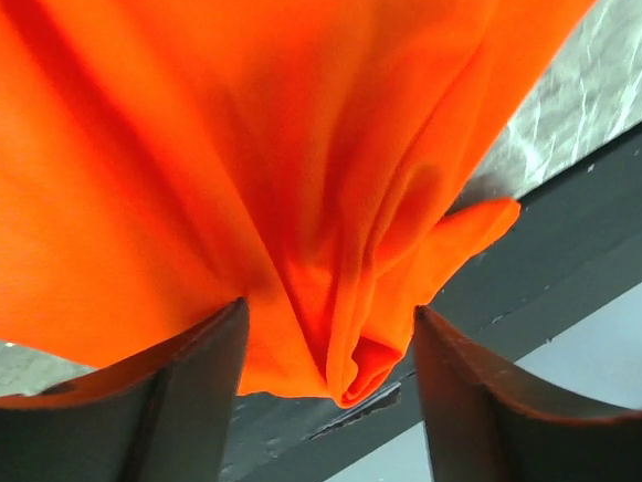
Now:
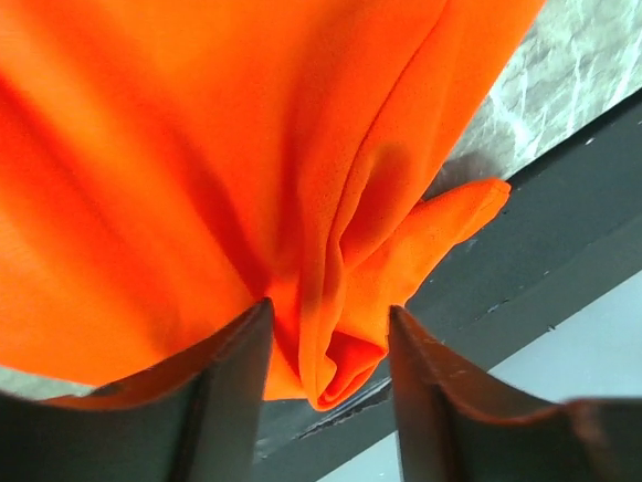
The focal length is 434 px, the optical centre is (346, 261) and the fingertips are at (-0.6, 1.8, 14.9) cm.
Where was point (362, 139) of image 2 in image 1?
[401, 159]
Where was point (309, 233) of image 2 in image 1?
[348, 238]
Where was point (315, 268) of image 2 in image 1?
[351, 270]
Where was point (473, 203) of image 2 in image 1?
[487, 220]
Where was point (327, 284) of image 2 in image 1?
[361, 287]
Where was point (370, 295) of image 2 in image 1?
[392, 300]
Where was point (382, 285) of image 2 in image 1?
[404, 292]
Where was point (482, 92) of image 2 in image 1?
[503, 122]
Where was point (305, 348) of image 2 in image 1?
[335, 347]
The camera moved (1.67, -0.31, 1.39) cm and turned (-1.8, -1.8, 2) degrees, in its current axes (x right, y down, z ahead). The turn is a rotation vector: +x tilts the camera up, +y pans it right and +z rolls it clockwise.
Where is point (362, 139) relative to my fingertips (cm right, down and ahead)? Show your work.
Match in image 1: (401, 159)
Lens distortion: small
Corrected for the turn = (401, 159) rotated by (1.8, 1.8, -2) degrees = (412, 142)
Parallax in x = 412 - 362 = 50 px
Pixels from centre = 412 - 346 = 66 px
Depth = (focal length * move right - pixels from centre * move ahead) / parallax = (434 * 1.67 - 66 * 1.39) / 50 = (724.78 - 91.74) / 50 = 633.04 / 50 = 12.7 cm
Right of the camera = (x - centre x) * depth / focal length = (362 - 346) * 12.7 / 434 = 0.5 cm
Down from the camera = (y - centre y) * depth / focal length = (139 - 261) * 12.7 / 434 = -3.6 cm
From the fingertips = (right, down, depth) - fingertips = (0.5, -3.6, 12.7) - (-0.6, 1.8, 14.9) = (1.1, -5.4, -2.2) cm
Between the fingers? no
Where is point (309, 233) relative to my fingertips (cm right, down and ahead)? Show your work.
Match in image 1: (348, 238)
Lens distortion: small
Corrected for the turn = (348, 238) rotated by (1.8, 1.8, -2) degrees = (361, 224)
Parallax in x = 361 - 309 = 52 px
Pixels from centre = 361 - 346 = 15 px
Depth = (focal length * move right - pixels from centre * move ahead) / parallax = (434 * 1.67 - 15 * 1.39) / 52 = (724.78 - 20.85) / 52 = 703.93 / 52 = 13.5 cm
Right of the camera = (x - centre x) * depth / focal length = (309 - 346) * 13.5 / 434 = -1.2 cm
Down from the camera = (y - centre y) * depth / focal length = (233 - 261) * 13.5 / 434 = -0.9 cm
From the fingertips = (right, down, depth) - fingertips = (-1.2, -0.9, 13.5) - (-0.6, 1.8, 14.9) = (-0.6, -2.7, -1.4) cm
Between the fingers? no
